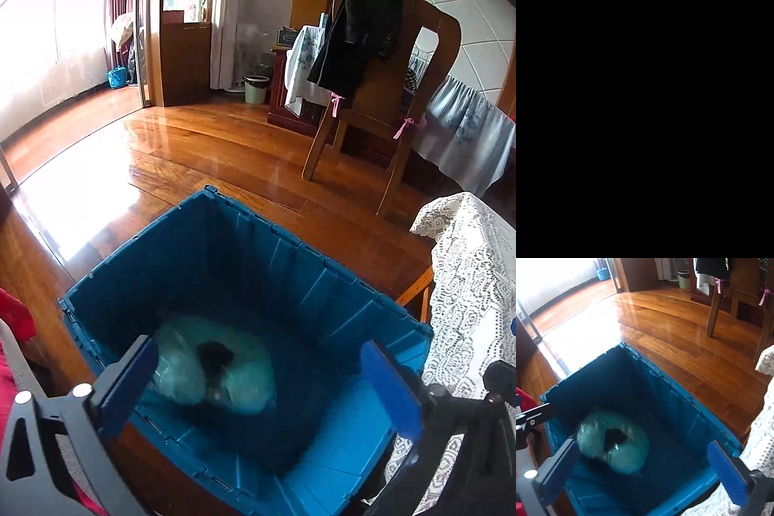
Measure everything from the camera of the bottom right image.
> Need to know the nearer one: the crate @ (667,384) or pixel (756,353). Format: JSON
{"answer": "crate @ (667,384)"}
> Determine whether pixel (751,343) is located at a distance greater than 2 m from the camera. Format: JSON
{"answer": false}
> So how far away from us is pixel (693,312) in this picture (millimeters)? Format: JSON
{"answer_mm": 1237}
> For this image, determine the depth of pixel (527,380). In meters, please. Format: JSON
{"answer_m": 1.145}
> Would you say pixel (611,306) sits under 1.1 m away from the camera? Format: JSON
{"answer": false}
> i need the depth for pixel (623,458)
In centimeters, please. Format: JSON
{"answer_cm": 50.9}
